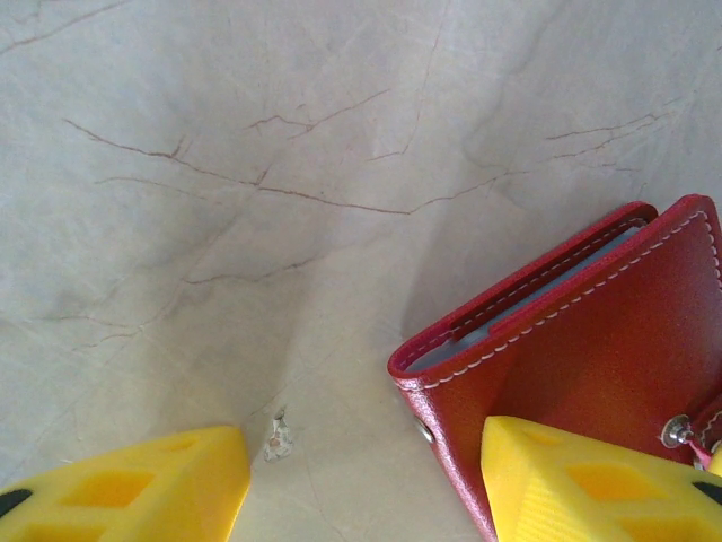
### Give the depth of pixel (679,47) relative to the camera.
~0.102 m

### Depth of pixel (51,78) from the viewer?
~0.067 m

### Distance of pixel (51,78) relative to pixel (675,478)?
~0.111 m

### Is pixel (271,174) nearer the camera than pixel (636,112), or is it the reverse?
pixel (271,174)

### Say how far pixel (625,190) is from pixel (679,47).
~0.034 m

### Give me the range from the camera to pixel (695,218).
~0.091 m

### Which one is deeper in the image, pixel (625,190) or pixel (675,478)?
pixel (625,190)

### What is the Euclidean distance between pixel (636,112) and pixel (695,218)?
~0.029 m

